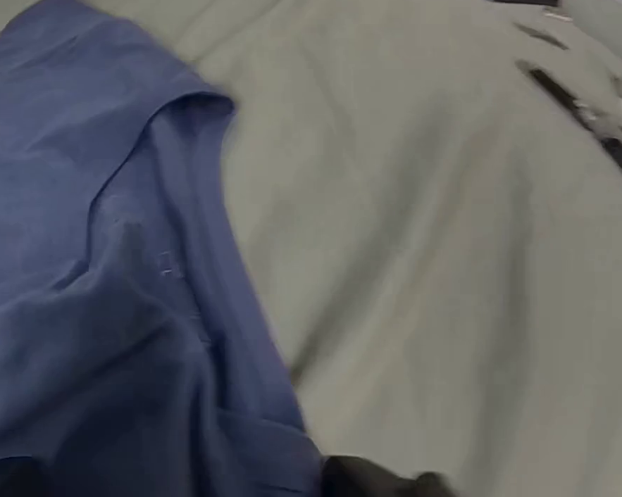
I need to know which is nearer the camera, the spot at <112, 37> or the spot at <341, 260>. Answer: spot at <341, 260>
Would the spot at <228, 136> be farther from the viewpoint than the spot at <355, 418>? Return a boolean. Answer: true
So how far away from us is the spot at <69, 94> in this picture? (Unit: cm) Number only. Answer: 22.2
